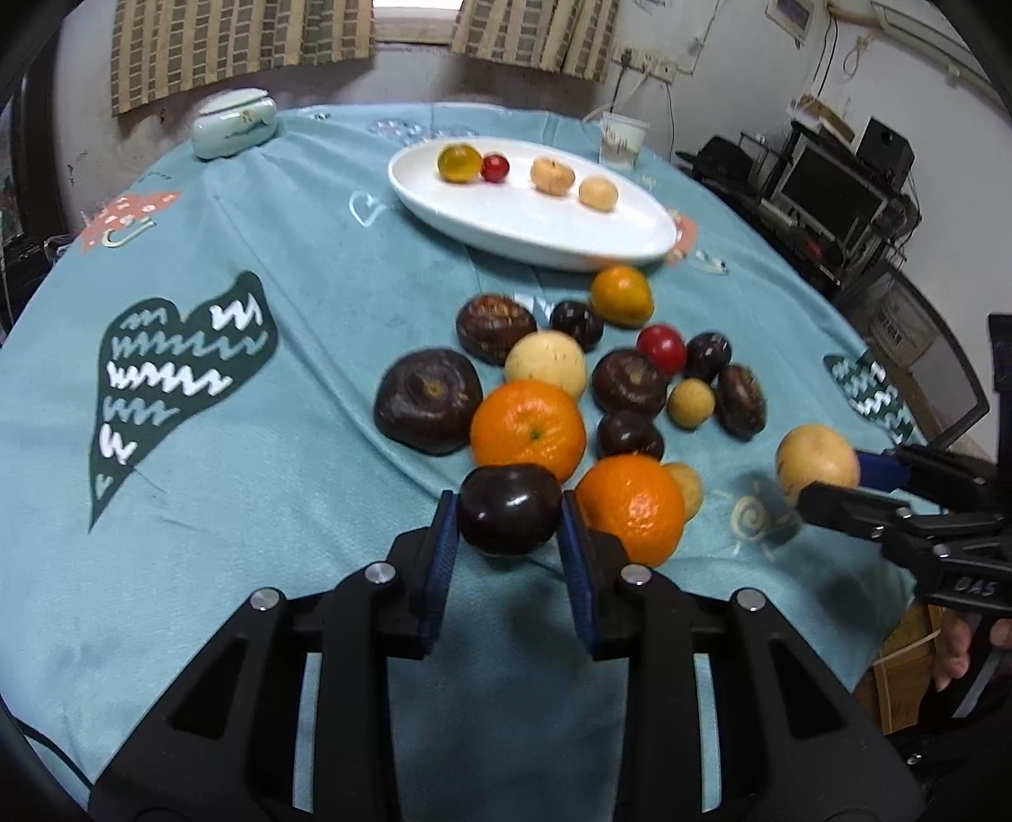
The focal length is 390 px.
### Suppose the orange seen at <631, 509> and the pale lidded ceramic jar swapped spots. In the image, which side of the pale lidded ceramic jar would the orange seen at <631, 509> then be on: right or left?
left

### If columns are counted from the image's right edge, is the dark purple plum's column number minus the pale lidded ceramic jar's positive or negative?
negative

